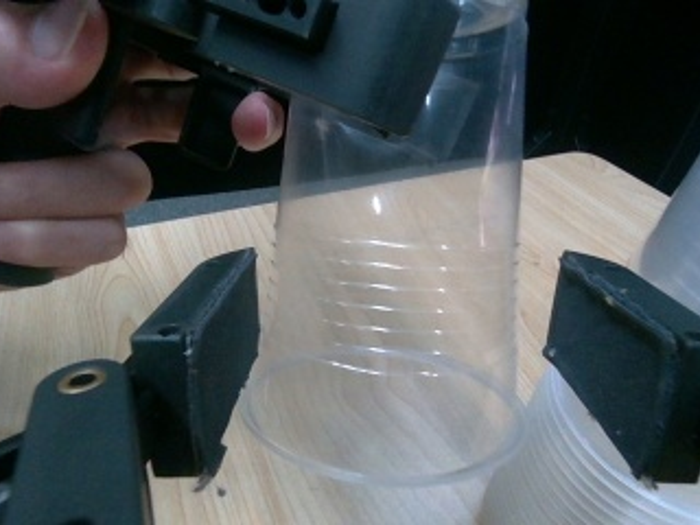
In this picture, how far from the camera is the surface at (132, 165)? About 13.9 centimeters from the camera.
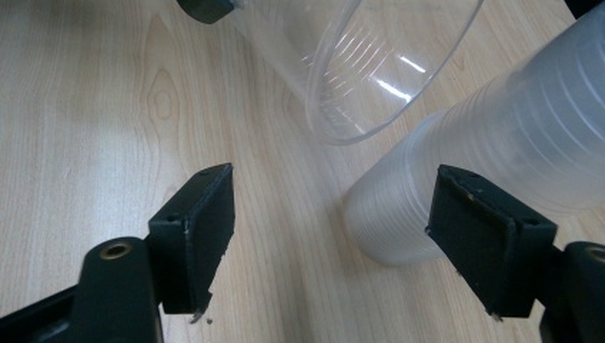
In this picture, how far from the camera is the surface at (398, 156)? About 16.0 centimeters from the camera.
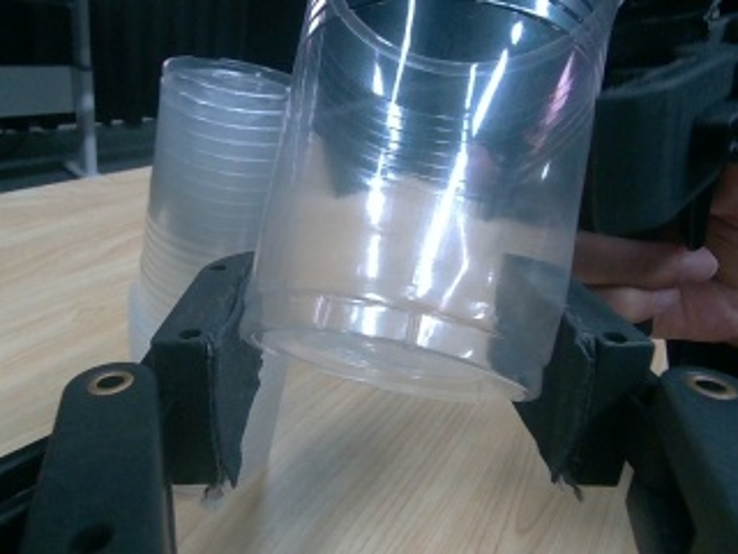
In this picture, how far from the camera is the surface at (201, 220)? About 16.6 centimeters from the camera.
